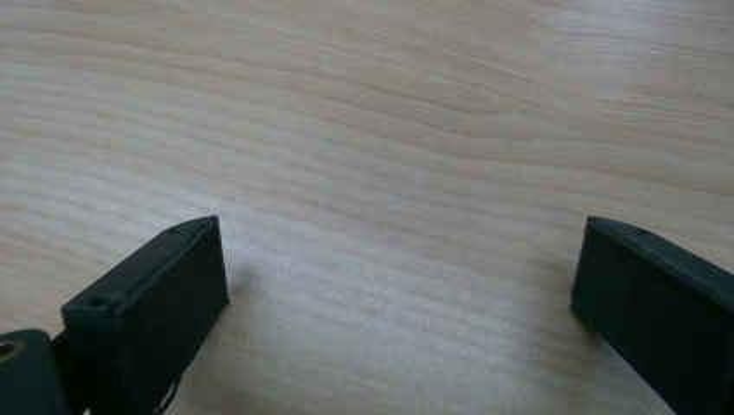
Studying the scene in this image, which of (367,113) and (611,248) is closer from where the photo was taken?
(611,248)

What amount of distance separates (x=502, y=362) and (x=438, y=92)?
0.088 meters

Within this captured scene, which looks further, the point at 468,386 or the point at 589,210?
the point at 589,210

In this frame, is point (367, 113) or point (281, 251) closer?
point (281, 251)

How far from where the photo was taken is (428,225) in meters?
0.108

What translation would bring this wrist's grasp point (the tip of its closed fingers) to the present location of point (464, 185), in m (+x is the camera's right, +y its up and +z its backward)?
(0.021, 0.013, -0.001)

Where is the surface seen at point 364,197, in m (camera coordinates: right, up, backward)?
(0.000, 0.003, -0.112)

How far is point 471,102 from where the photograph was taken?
128 millimetres

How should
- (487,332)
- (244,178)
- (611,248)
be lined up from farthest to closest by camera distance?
(244,178)
(487,332)
(611,248)

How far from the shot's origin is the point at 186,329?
0.228 ft

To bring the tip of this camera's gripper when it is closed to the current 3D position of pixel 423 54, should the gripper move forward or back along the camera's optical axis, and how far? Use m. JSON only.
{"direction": "forward", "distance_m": 0.027}

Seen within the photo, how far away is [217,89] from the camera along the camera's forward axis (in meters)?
0.132

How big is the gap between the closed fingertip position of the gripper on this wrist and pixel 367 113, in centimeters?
4.1

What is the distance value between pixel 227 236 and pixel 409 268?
52 mm

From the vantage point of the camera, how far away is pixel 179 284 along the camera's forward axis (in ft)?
0.221

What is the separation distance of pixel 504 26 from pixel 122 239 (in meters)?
0.152

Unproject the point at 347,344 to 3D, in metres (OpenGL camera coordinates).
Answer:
(-0.005, -0.034, -0.093)

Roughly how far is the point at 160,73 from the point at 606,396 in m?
0.168

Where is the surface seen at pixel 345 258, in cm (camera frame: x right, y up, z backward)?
(-0.6, -1.4, -10.3)

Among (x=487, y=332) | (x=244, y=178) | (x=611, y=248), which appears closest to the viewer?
(x=611, y=248)

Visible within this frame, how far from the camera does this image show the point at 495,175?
0.115 meters

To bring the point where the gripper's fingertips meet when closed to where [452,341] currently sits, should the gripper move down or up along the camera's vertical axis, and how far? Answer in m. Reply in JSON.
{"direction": "down", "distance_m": 0.027}

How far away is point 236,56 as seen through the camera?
0.139m

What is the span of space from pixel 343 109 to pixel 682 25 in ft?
0.454

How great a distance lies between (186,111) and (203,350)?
0.259 ft

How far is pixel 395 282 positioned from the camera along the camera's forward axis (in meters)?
0.100

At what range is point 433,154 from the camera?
0.389 feet
